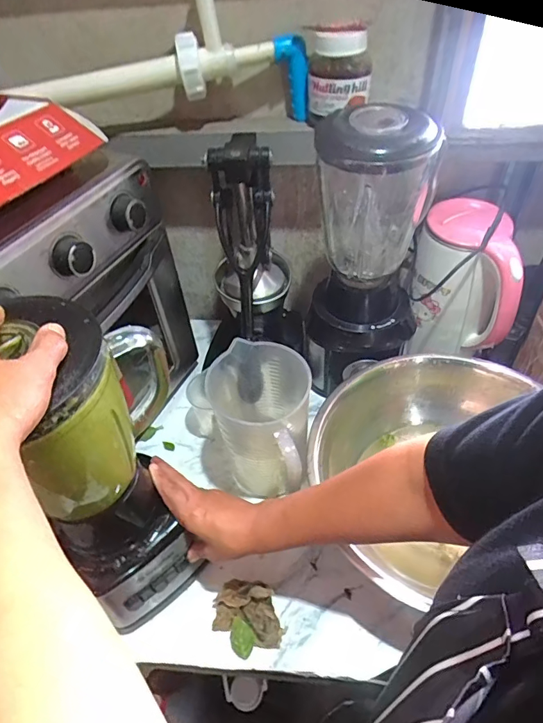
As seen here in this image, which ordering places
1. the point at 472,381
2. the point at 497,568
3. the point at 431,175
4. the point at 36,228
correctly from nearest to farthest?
the point at 497,568 < the point at 36,228 < the point at 431,175 < the point at 472,381

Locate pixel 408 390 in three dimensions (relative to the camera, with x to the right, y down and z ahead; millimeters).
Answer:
(204, 45, 668)

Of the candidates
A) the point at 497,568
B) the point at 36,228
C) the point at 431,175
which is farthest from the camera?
the point at 431,175

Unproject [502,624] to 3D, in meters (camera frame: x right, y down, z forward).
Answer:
(0.109, 0.124, 0.208)

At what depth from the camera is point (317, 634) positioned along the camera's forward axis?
0.535 metres

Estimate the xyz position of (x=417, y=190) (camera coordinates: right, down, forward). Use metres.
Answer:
(0.174, -0.203, 0.542)

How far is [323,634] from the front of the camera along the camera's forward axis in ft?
1.761

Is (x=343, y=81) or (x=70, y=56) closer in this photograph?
(x=343, y=81)

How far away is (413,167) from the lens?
50.3 centimetres

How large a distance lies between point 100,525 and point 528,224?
0.756 metres

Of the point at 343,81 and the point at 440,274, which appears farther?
the point at 440,274

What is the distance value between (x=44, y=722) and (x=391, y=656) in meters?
0.492

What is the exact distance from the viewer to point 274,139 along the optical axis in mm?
682

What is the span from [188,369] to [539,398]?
615 millimetres

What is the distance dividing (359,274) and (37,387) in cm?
45.7

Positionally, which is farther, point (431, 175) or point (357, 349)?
point (357, 349)

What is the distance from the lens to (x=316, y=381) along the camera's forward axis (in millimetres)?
782

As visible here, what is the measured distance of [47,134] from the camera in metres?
0.469

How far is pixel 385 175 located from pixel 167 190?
43.5 cm

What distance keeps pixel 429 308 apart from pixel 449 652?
0.566m

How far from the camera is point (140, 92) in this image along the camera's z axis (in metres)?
0.642

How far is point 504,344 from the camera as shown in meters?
0.720

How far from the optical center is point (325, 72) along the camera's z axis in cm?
57.6
